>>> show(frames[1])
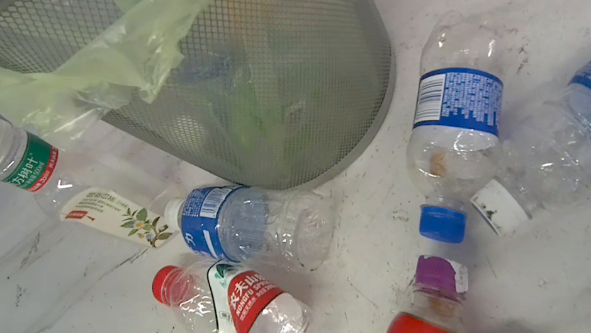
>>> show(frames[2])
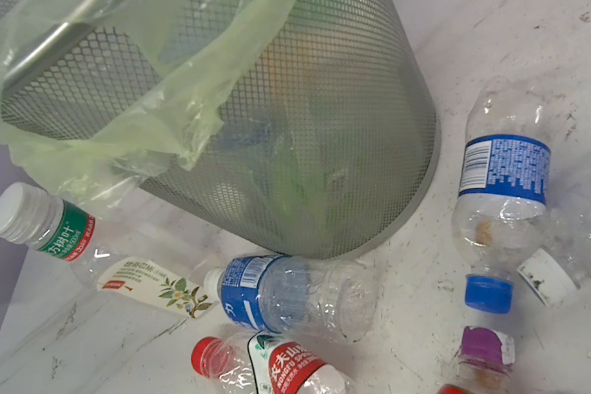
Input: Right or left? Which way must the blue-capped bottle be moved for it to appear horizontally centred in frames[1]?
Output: left
